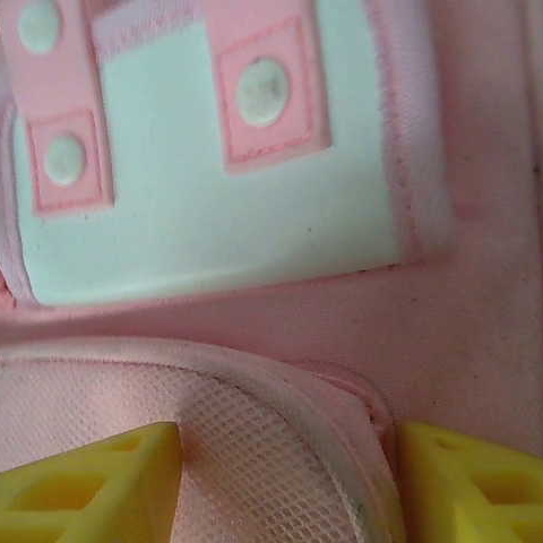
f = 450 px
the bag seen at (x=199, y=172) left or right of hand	left
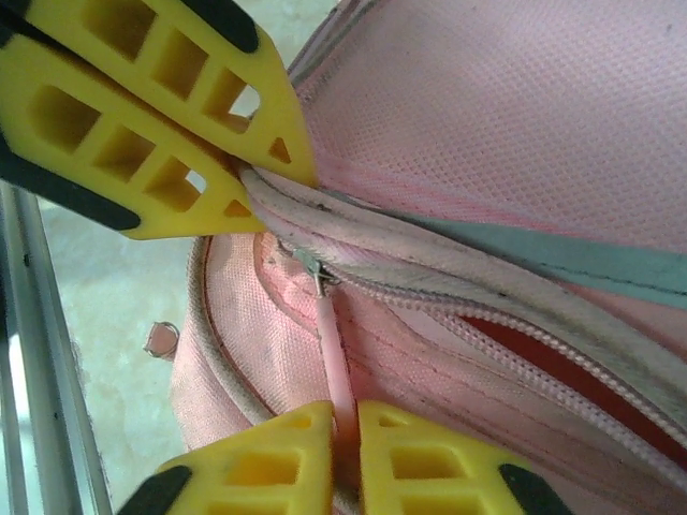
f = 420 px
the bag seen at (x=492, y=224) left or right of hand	right
